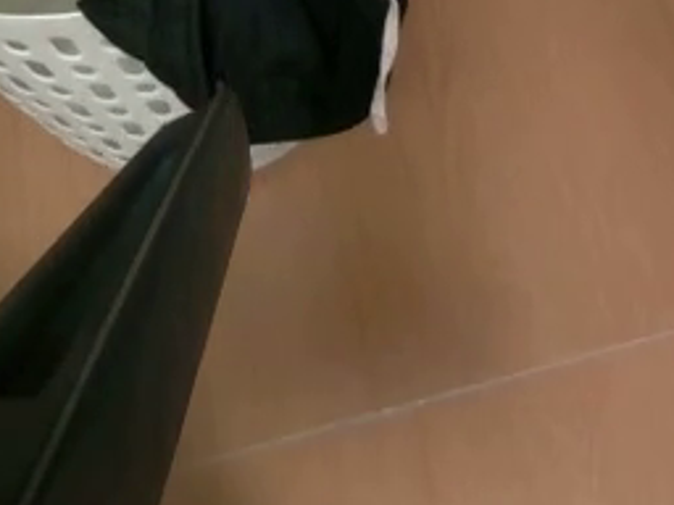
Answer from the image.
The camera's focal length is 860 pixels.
how far away is the spot at (446, 424) from the camera in this shot
Answer in cm. Answer in JSON.
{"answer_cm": 78.4}

Find the depth of the spot at (575, 366). Answer in cm. Answer in JSON.
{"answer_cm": 78.5}

what is distance of the spot at (501, 401) to the camera
Answer in cm. Answer in JSON.
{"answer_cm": 78.4}

Along the viewing direction, how far away is the spot at (485, 440)? Answer in cm. Answer in JSON.
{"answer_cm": 77.4}

Estimate the distance from the camera to the spot at (504, 59). Answer in cm. Answer in JSON.
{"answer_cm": 91.6}

How far back from the lens is the spot at (585, 219)? Answer in cm. Answer in JSON.
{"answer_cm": 83.4}

Measure how far the spot at (430, 198) and the spot at (585, 219) are from each other. Answer in cm. Answer in JSON.
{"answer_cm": 15.7}

